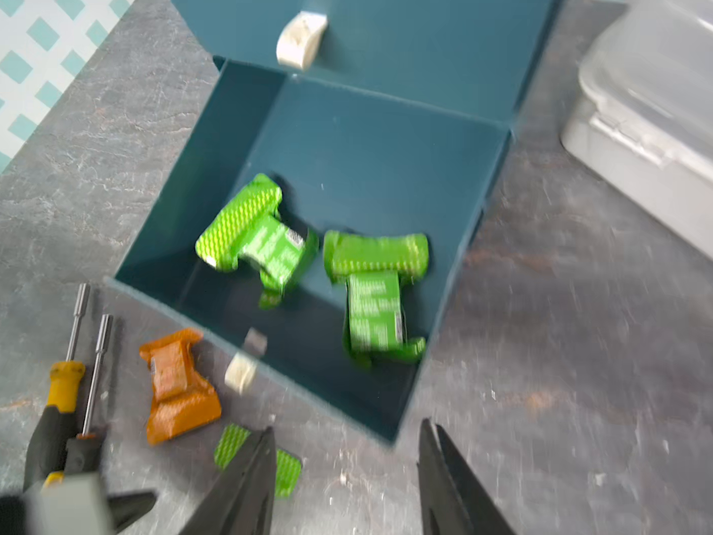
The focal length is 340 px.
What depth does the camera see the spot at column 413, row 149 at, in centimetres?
Around 24 centimetres

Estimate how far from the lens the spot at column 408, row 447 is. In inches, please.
Around 10 inches

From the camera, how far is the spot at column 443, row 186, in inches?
Around 9 inches

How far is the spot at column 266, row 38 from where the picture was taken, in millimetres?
Around 190 millimetres

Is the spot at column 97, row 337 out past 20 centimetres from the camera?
Yes

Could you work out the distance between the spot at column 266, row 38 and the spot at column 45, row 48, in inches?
Around 21 inches

